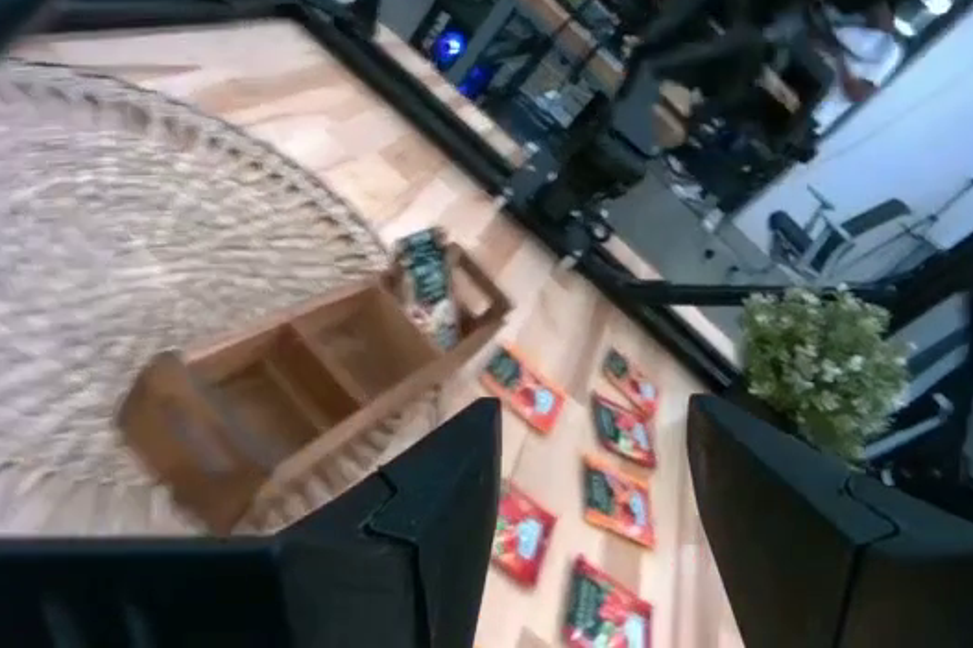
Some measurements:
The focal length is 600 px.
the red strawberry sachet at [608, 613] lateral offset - Right 1.3 inches.
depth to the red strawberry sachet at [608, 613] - 16.3 inches.
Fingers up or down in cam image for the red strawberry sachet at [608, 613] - Down.
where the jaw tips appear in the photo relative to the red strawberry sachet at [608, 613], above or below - Above.
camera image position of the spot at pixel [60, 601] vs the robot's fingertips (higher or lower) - Lower.
